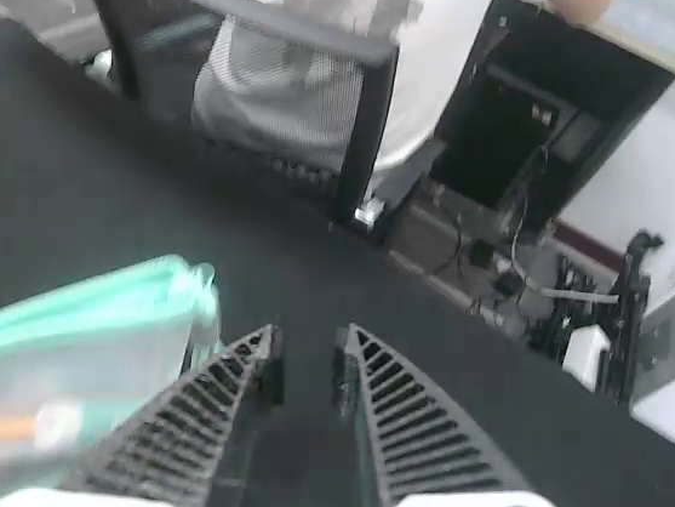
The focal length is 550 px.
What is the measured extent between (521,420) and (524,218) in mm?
1369

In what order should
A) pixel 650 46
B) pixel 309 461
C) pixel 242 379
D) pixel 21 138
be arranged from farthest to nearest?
pixel 650 46, pixel 21 138, pixel 309 461, pixel 242 379

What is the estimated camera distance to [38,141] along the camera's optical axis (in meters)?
0.550

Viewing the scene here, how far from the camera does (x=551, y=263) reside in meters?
1.756

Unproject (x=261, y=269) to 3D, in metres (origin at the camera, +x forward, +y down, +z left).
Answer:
(0.516, 0.015, 0.072)

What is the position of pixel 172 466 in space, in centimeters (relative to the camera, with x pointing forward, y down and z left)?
(8.8, 3.4, 2.6)

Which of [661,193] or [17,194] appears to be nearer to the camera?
[17,194]

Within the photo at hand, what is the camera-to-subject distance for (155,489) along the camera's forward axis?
0.273 ft

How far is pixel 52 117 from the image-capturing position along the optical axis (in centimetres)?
57.6

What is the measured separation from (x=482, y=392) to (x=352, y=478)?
0.476 feet

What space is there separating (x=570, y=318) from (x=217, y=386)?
1522mm

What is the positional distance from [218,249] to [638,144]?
1.442 m

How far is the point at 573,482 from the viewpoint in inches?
17.99

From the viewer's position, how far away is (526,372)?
1.689 feet

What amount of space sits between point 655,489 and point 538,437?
10.5 centimetres

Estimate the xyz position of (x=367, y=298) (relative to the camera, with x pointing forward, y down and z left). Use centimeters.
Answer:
(52.4, 4.3, -2.9)

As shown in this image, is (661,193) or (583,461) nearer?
(583,461)

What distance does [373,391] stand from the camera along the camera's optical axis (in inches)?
4.20

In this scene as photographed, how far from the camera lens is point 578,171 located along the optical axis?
5.114ft

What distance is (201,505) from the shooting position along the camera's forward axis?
8.1 cm

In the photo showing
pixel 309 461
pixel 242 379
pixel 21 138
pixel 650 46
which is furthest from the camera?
pixel 650 46

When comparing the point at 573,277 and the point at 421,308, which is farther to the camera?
the point at 573,277

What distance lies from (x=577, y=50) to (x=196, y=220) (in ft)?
3.873
